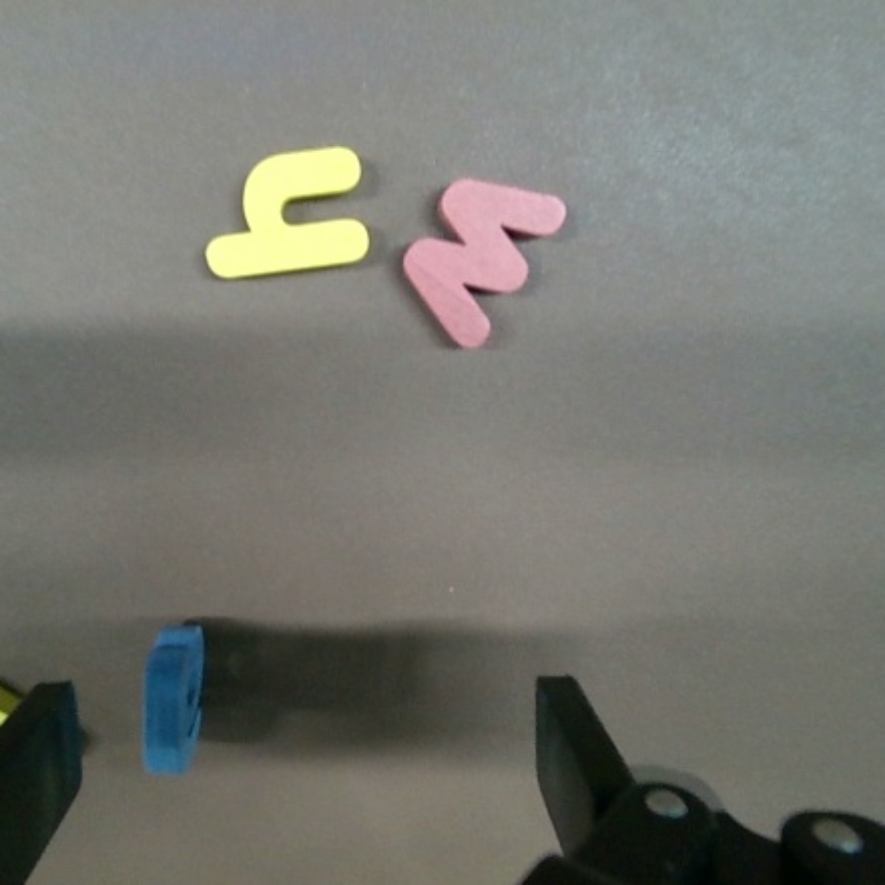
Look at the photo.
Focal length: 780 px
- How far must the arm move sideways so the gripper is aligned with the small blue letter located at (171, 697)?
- 1.1 inches to the left
